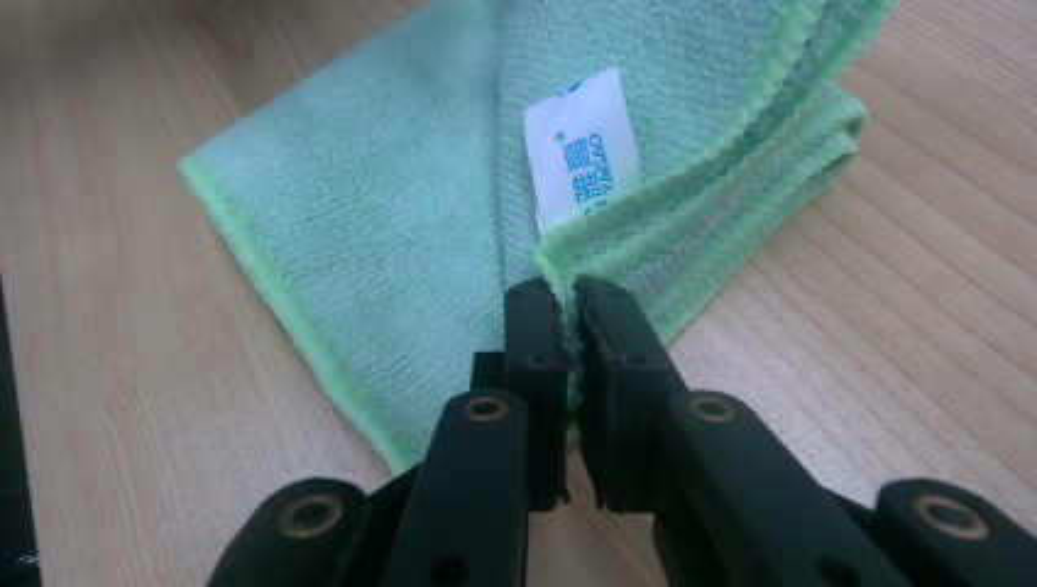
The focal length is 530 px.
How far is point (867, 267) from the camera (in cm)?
11.4
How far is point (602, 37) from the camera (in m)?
0.11
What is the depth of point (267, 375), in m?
0.13
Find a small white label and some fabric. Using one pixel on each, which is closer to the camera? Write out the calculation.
Small white label: at (580, 147), depth: about 10.5 cm
Fabric: at (360, 187), depth: about 13.9 cm
Depths: 10.5 < 13.9
Closer: small white label
